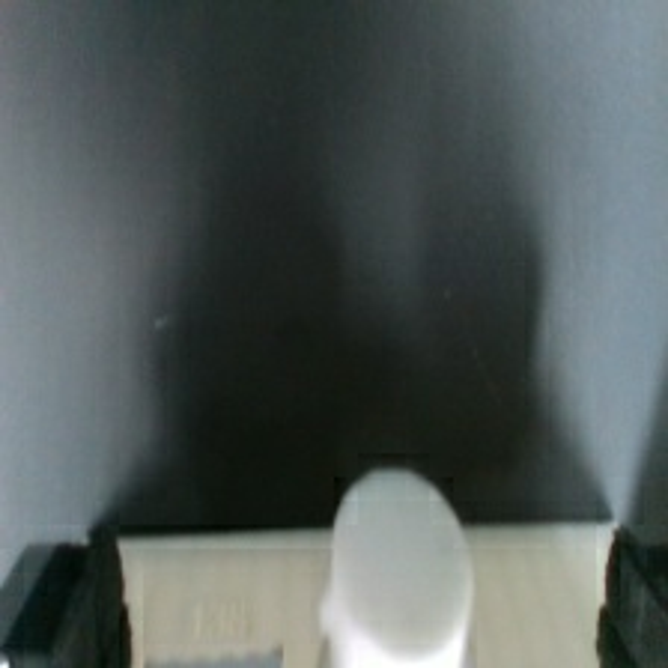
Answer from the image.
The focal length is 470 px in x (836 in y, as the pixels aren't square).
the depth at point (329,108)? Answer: ~3.2 inches
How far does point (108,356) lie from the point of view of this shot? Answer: ~3.6 inches
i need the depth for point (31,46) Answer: ~3.0 inches
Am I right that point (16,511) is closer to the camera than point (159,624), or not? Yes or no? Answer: no
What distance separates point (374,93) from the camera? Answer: ~3.2 inches
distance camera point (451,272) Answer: ~3.7 inches
